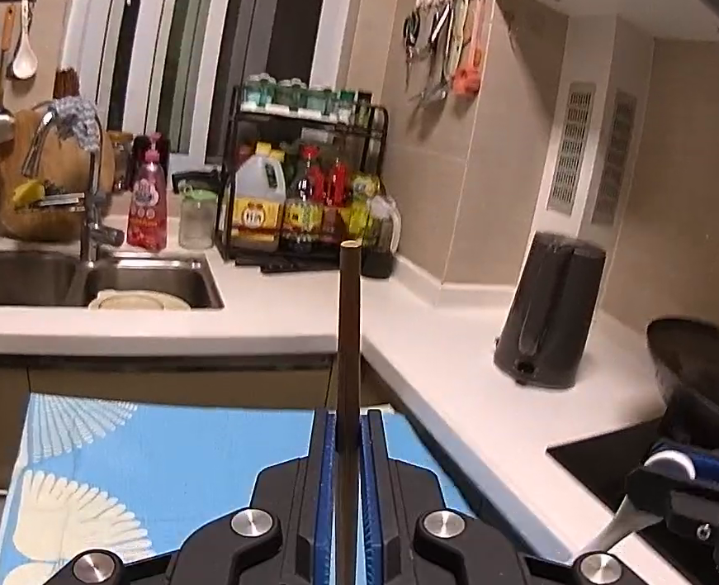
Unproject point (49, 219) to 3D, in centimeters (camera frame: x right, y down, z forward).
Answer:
(-73.4, -17.5, 103.8)

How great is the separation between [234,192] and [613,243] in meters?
0.89

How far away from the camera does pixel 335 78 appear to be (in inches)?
54.14

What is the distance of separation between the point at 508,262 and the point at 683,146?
0.49 meters

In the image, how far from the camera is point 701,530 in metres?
0.12

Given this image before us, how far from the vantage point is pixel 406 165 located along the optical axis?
1.22 meters

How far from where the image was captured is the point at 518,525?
0.52 m

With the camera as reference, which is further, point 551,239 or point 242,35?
point 242,35

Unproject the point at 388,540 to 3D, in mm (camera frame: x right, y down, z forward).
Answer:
(5, 39, 74)

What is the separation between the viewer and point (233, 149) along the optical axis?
1.21 m

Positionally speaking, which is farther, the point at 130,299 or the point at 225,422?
the point at 130,299

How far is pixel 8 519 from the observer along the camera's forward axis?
39.1 centimetres

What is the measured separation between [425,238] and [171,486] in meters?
0.81

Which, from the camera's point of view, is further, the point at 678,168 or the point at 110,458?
the point at 678,168

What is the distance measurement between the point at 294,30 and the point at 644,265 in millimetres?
1103

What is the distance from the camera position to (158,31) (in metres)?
1.18

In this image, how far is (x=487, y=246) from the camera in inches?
43.21
